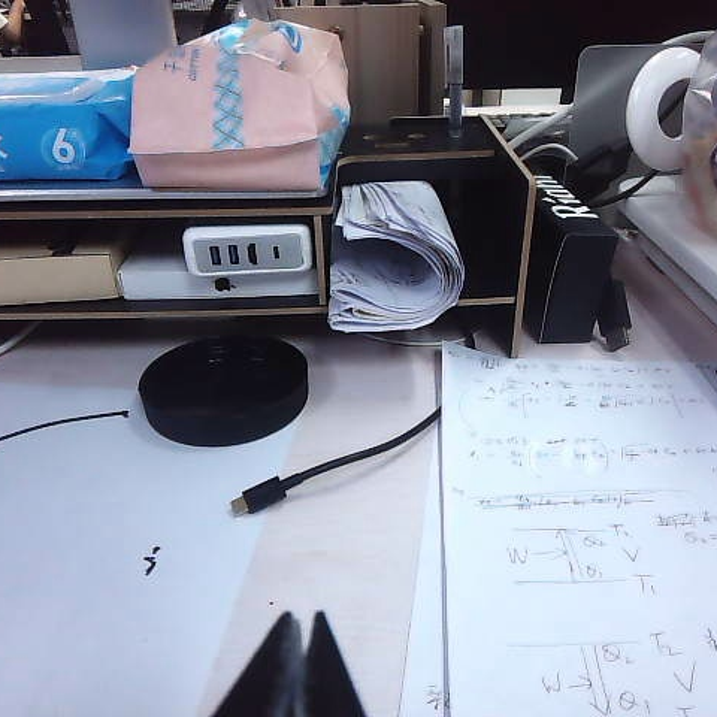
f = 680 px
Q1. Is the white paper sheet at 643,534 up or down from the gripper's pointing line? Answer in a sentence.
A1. You'd move down.

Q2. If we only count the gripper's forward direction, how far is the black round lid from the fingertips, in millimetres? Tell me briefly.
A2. 271mm in the pointing direction.

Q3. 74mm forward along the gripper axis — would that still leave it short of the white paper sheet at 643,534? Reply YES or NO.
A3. YES

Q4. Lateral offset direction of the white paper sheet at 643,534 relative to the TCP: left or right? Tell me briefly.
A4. Confirmed: right.

